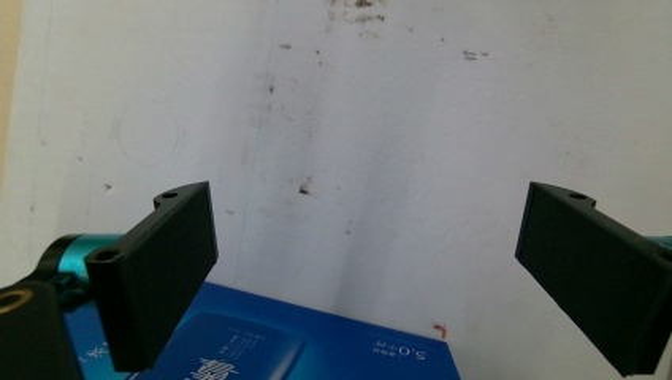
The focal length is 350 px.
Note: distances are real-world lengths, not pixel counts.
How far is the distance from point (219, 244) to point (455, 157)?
18.3 cm

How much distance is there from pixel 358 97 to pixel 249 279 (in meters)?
0.16

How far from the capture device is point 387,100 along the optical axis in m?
0.24

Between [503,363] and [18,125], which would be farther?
[18,125]

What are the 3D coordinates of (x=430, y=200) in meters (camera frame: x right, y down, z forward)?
(0.065, 0.007, 0.238)

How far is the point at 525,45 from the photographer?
225 millimetres

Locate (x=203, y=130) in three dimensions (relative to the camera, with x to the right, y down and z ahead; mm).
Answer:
(-99, -45, 257)

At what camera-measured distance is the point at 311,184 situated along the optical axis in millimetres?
248

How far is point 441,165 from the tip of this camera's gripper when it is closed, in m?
0.14

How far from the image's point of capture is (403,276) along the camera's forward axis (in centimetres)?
24.3

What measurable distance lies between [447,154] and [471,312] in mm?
111

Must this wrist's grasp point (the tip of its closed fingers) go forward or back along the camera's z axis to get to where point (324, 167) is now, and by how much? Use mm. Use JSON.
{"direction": "forward", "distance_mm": 133}

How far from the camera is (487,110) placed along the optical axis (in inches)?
9.06

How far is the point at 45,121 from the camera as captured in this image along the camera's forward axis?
0.27 metres

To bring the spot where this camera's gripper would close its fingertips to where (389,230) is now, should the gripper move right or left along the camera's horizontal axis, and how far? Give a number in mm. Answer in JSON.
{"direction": "right", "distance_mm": 28}

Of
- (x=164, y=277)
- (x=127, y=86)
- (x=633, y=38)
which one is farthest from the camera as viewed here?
(x=127, y=86)

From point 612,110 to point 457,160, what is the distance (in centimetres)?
10.2

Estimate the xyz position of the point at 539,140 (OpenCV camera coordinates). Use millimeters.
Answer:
(135, -33, 227)

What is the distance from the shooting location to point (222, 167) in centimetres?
25.6

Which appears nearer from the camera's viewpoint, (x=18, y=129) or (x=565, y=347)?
(x=565, y=347)

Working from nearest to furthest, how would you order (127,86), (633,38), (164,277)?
(164,277) < (633,38) < (127,86)

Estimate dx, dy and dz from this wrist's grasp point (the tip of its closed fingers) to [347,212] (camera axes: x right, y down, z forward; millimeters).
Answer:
(-1, 9, 133)

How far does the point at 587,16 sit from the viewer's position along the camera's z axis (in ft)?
0.72

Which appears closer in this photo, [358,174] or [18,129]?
[358,174]

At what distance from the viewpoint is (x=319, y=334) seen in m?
0.21

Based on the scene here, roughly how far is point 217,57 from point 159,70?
48mm

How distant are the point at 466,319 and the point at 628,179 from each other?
0.14 meters
